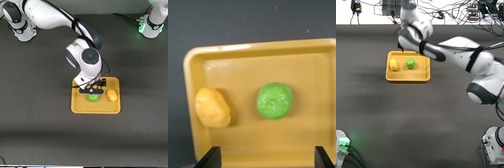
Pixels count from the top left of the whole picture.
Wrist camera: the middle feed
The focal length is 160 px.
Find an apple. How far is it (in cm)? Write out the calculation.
Location: (274, 100)
Opposite edges: (257, 98), (292, 103)
Span in the image = √((292 − 257)² + (103 − 98)²) = 35 px
Physical span ≈ 6.4 cm
Distance from the camera = focal length × physical span ÷ span in the image = 160 × 6.4 ÷ 35 = 29.3 cm
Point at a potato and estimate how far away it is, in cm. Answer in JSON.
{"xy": [212, 107], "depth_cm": 30.4}
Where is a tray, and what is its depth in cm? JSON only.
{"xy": [323, 78], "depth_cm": 33.2}
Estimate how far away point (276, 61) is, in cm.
33.3
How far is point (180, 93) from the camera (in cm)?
35.1
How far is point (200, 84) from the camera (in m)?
0.34
